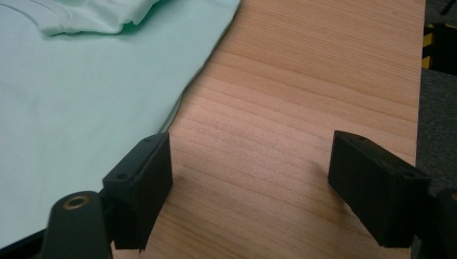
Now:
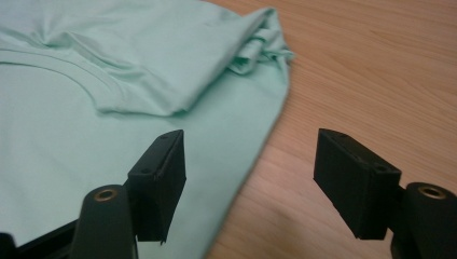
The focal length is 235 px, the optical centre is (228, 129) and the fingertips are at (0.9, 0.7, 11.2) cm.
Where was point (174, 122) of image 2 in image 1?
[124, 39]
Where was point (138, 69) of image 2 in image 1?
out of view
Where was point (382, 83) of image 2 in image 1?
out of view
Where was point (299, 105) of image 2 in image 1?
[252, 16]
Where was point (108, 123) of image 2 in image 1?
[55, 45]
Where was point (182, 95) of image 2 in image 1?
[131, 6]
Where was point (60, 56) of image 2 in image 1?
out of view
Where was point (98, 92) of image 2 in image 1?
[43, 17]
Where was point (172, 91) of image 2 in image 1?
[119, 5]
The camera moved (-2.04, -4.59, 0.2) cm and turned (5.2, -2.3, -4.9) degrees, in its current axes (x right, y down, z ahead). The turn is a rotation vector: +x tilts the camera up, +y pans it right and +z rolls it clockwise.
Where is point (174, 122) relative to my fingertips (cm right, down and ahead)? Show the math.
In image 1: (124, 39)
Lens distortion: small
Corrected for the turn = (124, 39) rotated by (-5.2, 2.3, 4.9) degrees = (145, 56)
Parallax in y = 56 - 122 = -66 px
Pixels from centre = 56 - 129 = -73 px
Depth = (focal length * move down - pixels from centre * move ahead) / parallax = (235 * (-4.59) - (-73) * 0.2) / (-66) = (-1078.65 - (-14.6)) / (-66) = -1064.05 / (-66) = 16.1 cm
Right of the camera = (x - centre x) * depth / focal length = (174 - 228) * 16.1 / 235 = -3.7 cm
Down from the camera = (y - centre y) * depth / focal length = (122 - 129) * 16.1 / 235 = -0.5 cm
Offset = (right, down, depth) - fingertips = (-3.7, -0.5, 16.1) - (0.9, 0.7, 11.2) = (-4.6, -1.2, 4.9) cm
Between the fingers? no
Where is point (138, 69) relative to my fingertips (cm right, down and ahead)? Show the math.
In image 1: out of view, so can't triangulate
Depth ≈ 18.5 cm
Right of the camera = (x - centre x) * depth / focal length = (138 - 228) * 18.5 / 235 = -7.1 cm
Down from the camera = (y - centre y) * depth / focal length = (69 - 129) * 18.5 / 235 = -4.7 cm
Offset = (right, down, depth) - fingertips = (-7.1, -4.7, 18.5) - (0.9, 0.7, 11.2) = (-8.0, -5.4, 7.3) cm
Between the fingers? no
